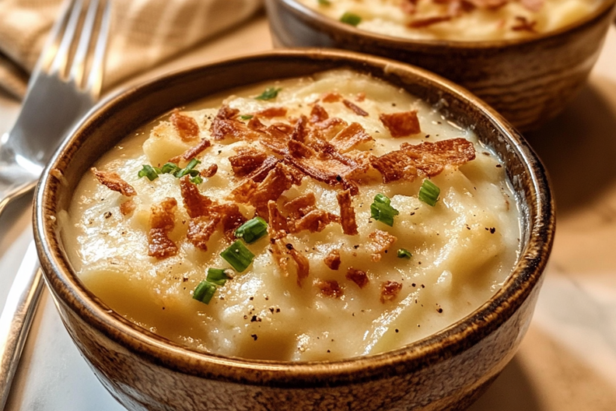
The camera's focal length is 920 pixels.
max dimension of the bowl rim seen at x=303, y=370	11.8 cm
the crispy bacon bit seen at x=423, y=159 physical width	0.9 cm
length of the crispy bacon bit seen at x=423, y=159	2.9 cm
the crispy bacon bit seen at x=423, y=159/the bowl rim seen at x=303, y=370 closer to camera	The bowl rim
